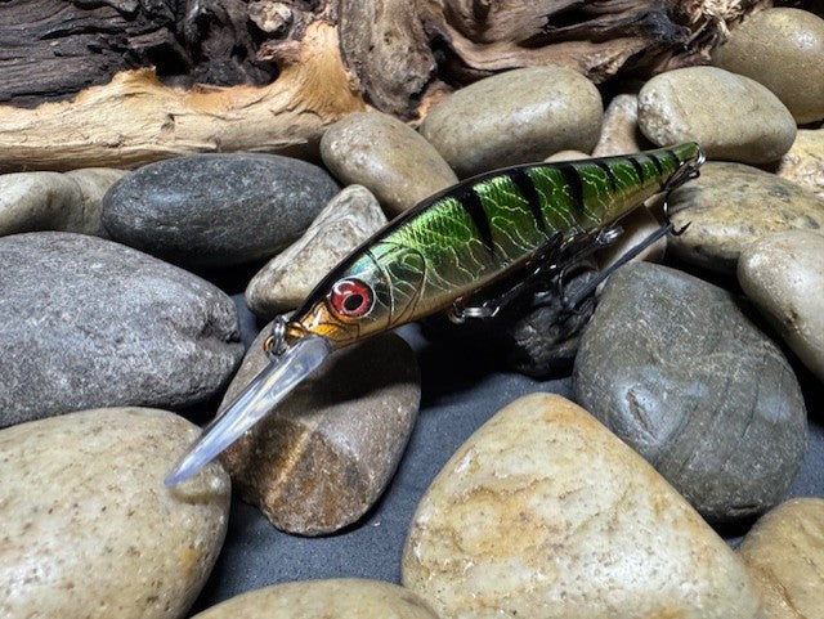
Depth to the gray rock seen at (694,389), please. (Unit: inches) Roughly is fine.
around 9 inches
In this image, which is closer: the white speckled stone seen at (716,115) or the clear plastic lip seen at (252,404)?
the clear plastic lip
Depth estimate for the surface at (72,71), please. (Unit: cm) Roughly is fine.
around 29 centimetres
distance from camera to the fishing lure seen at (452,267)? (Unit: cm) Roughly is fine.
around 22 centimetres
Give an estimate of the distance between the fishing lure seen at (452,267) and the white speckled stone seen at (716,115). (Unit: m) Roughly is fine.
around 0.10 metres
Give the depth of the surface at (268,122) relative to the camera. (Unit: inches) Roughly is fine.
around 12 inches
